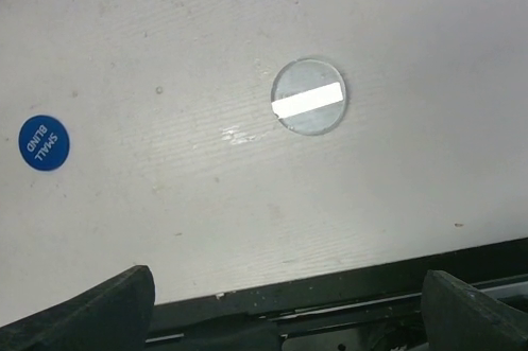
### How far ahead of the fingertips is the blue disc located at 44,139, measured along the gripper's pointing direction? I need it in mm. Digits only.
228

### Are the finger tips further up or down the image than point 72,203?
down

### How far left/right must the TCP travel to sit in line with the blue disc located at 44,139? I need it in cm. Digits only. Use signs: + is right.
-21.6

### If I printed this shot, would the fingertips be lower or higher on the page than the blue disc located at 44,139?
lower

